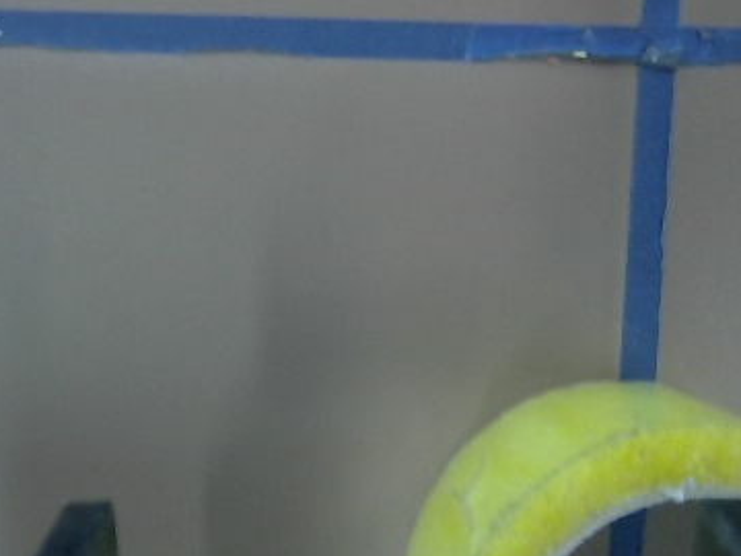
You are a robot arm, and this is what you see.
Q1. How far is it, along the gripper's heading, from the fingertips to the tape at <585, 456>?
(a) 0.132 meters (b) 0.036 meters (c) 0.085 meters (d) 0.055 meters
A1. d

Q2. Which direction, left or right, aligns the end effector with the tape at <585, 456>?
(a) left (b) right
A2. b

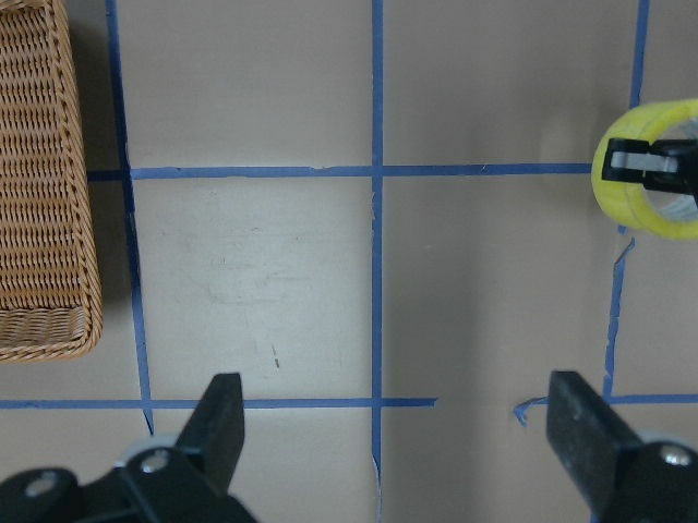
Q3. How far is it, along the gripper's heading, from the fingertips to the tape at <624, 201>?
(a) 0.353 meters (b) 0.220 meters
A3. b

Q4. Which direction, left or right, aligns the end effector with the tape at <624, 201>?
(a) left (b) right
A4. b

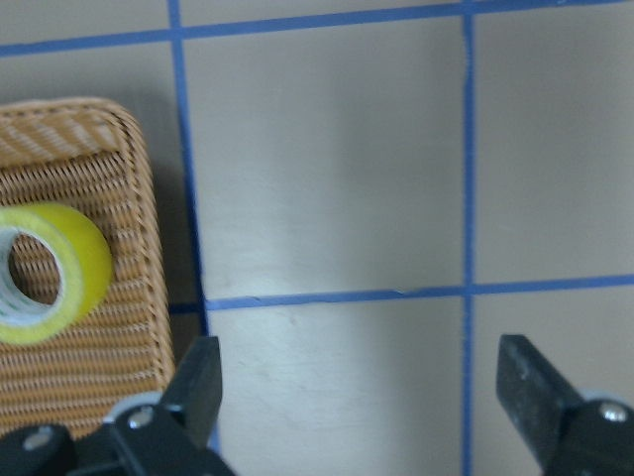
Q5. How far is it, along the gripper's heading, from the fingertips to the tape at <77, 247>?
(a) 0.053 meters (b) 0.103 meters (c) 0.201 meters (d) 0.392 meters
A5. c

Q6. Which direction, left or right, aligns the end effector with the tape at <77, 247>?
(a) right (b) left
A6. b

